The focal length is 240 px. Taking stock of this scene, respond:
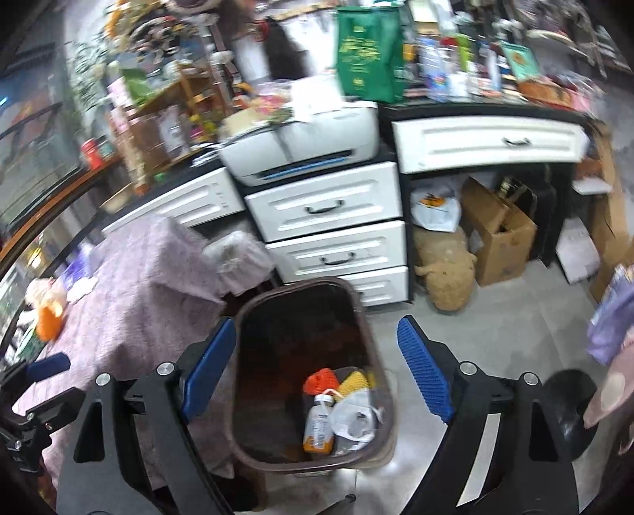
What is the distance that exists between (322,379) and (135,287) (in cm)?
45.8

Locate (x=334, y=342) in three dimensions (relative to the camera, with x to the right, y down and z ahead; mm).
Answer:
(36, 185, 508)

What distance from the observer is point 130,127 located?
66.1 cm

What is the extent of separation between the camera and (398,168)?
61.2 cm

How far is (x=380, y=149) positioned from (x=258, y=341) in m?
0.564

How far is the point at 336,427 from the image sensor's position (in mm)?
408

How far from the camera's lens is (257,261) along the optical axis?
798 millimetres

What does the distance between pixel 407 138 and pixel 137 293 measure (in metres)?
0.657

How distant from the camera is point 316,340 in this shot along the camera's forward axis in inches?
19.81

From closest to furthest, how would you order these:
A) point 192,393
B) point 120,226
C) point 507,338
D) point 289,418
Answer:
point 192,393
point 289,418
point 507,338
point 120,226

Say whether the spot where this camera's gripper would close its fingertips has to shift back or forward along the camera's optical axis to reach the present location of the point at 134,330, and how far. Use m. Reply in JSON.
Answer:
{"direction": "forward", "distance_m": 0.083}

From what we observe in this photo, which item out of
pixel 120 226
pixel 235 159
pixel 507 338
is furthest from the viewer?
pixel 120 226

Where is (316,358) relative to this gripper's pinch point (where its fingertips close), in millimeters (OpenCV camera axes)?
(-6, 204, 414)

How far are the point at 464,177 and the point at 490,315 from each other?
61.4 centimetres

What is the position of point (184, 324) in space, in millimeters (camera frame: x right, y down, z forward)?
(-193, 97, 304)

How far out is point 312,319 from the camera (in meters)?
0.465

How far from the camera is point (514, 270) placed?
81.4 cm

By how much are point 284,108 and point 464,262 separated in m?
0.765

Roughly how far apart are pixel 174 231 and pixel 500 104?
867 mm

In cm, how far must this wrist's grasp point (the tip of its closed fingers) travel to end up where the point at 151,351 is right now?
23.0

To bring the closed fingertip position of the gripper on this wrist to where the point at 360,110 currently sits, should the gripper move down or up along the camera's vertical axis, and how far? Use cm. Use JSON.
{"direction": "up", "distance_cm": 37.4}

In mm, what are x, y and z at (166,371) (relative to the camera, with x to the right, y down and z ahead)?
(-53, 40, 67)

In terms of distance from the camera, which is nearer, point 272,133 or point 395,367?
point 272,133

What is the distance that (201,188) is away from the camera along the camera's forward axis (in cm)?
67.0

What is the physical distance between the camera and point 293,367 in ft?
1.725

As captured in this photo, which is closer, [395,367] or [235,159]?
[235,159]

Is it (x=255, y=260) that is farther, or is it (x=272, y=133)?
(x=255, y=260)
